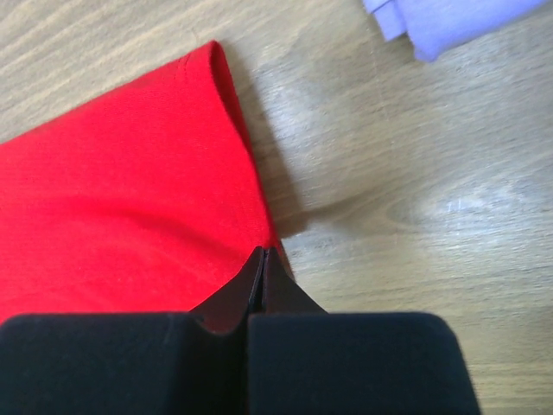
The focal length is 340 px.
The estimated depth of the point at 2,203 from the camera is 0.21 m.
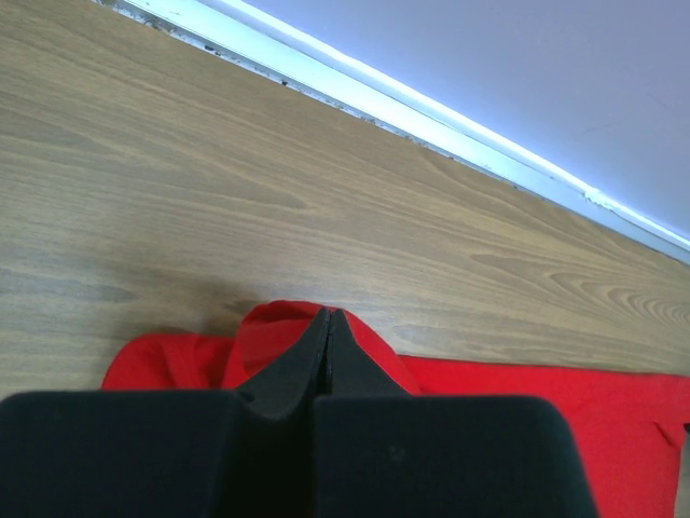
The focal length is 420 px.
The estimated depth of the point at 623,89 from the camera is 0.27 m.
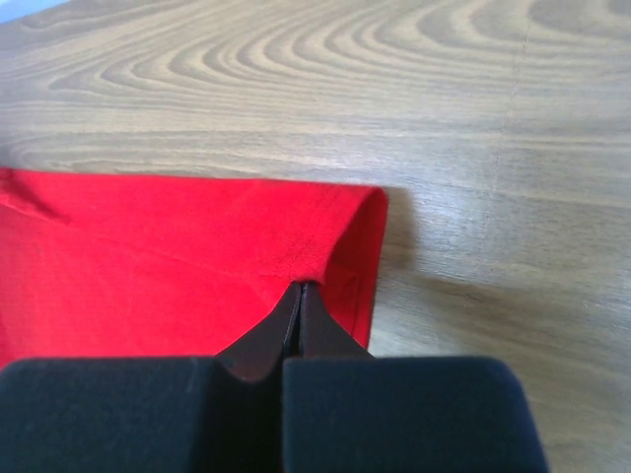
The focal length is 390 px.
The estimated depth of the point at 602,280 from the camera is 0.13 m.
